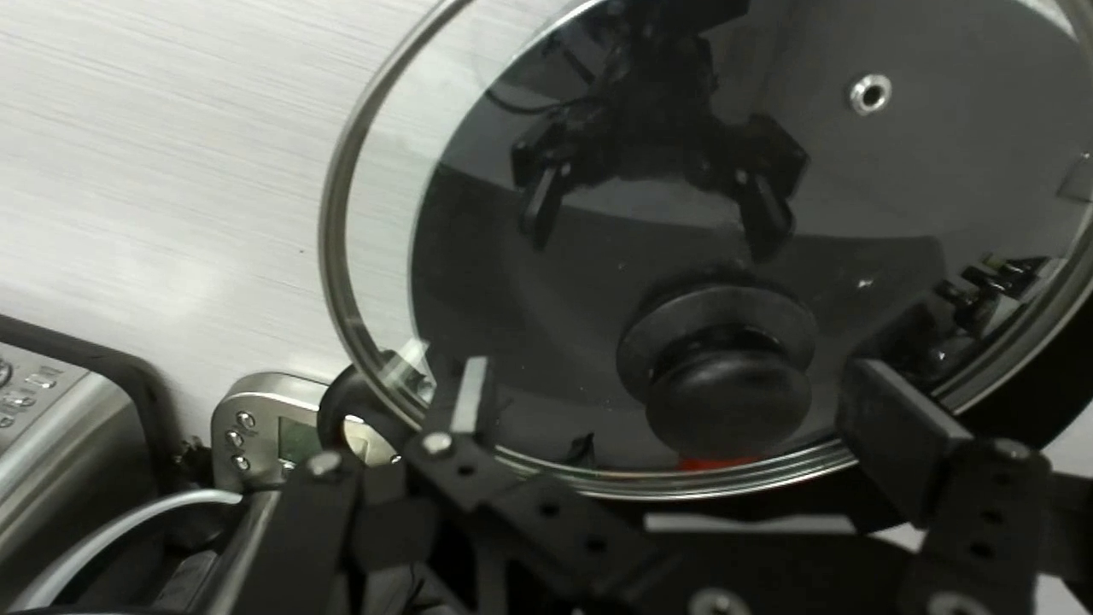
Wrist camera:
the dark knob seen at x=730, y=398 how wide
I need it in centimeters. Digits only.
4.5
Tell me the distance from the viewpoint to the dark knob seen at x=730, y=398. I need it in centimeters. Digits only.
17.2
